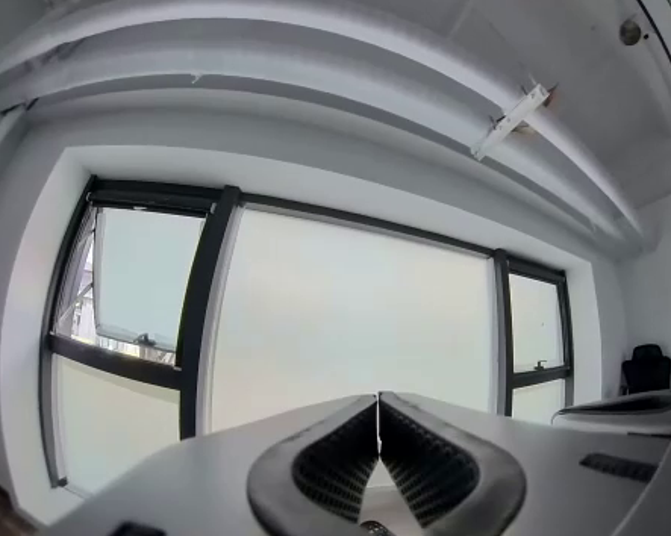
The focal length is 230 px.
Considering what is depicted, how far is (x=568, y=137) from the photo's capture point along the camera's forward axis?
0.635 meters

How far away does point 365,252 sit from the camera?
3.955 feet

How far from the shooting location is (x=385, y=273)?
3.907ft

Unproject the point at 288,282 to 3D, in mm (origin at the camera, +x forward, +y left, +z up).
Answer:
(1088, 223, -67)

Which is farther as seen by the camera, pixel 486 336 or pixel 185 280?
pixel 486 336

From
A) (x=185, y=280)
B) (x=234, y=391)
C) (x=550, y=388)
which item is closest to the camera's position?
(x=234, y=391)

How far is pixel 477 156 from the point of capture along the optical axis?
884mm

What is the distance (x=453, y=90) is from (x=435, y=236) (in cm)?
77.8

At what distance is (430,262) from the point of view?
1265 mm

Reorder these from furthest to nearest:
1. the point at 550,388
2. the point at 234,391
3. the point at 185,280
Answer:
the point at 550,388 → the point at 185,280 → the point at 234,391

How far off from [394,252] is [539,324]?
4.238 feet

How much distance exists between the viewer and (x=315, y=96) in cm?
84.4

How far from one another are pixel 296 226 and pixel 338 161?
0.403 m

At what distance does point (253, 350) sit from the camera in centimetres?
97.0

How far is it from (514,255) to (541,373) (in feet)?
2.970

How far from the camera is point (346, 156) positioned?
0.944m

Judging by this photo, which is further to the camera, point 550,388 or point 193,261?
point 550,388

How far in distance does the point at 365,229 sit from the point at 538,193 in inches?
42.44

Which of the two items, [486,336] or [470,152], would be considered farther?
[486,336]

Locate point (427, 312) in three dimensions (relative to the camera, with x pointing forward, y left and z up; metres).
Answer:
(1.166, -0.503, -0.244)

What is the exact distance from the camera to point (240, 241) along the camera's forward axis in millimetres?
1103

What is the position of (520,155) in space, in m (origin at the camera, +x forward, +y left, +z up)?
(0.804, -0.833, 0.553)

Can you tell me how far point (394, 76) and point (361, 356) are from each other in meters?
1.183
